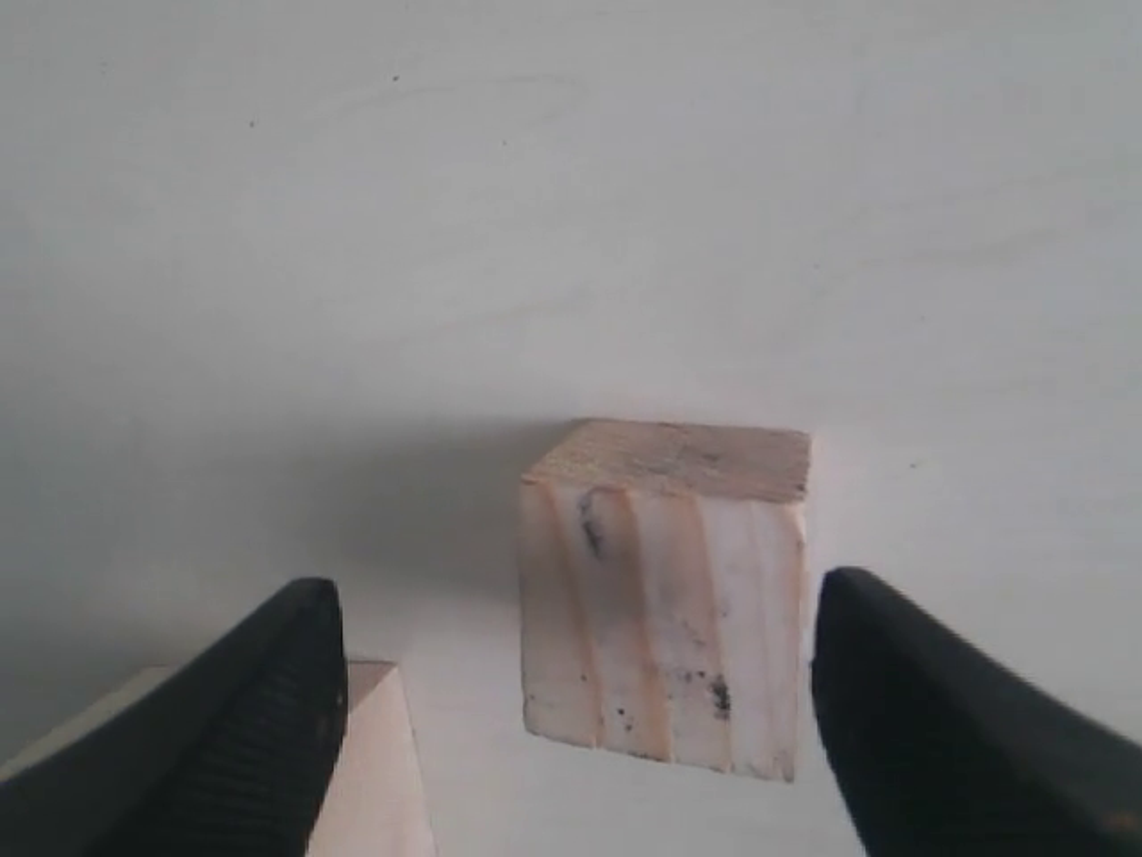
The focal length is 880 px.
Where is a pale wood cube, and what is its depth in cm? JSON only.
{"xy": [664, 531], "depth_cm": 14.9}
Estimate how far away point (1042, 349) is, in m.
0.17
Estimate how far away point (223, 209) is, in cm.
22.0
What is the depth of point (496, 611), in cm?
22.0
